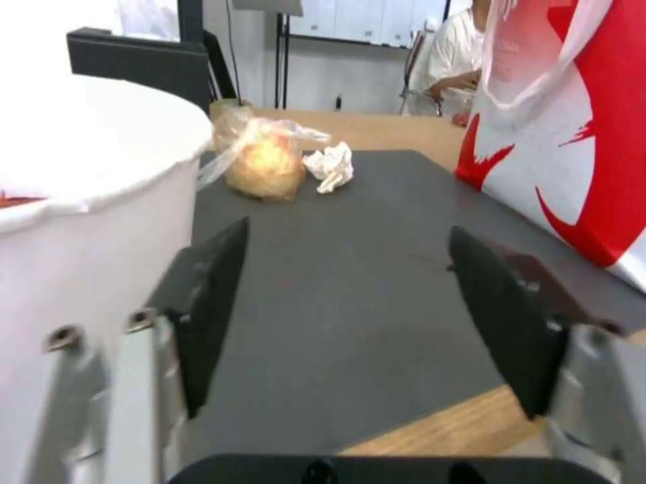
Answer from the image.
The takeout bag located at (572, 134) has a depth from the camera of 33.2 centimetres.
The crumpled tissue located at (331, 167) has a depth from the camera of 40.7 centimetres.
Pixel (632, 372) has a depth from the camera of 7.0 centimetres.
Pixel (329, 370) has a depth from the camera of 20.7 centimetres.
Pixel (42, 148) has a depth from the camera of 26.2 centimetres.
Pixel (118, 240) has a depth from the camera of 14.5 centimetres.
